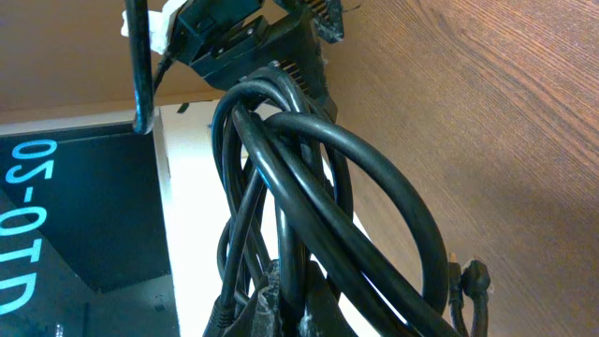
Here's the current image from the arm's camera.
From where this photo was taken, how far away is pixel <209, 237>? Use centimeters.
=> about 59.4 cm
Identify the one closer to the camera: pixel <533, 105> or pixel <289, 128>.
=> pixel <289, 128>
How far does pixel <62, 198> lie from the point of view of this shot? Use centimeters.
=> about 67.1 cm
